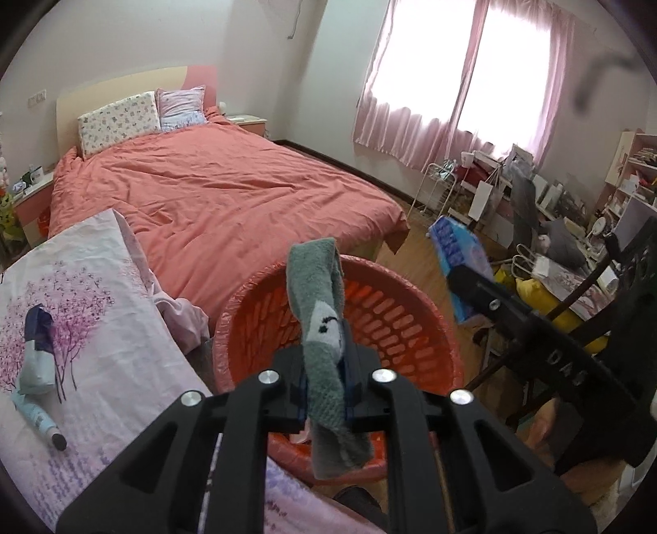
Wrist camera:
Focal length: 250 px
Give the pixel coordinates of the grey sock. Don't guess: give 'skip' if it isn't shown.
(320, 296)
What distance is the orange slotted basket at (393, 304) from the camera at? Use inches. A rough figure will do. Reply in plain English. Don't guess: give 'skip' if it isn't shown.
Close to 14 in.
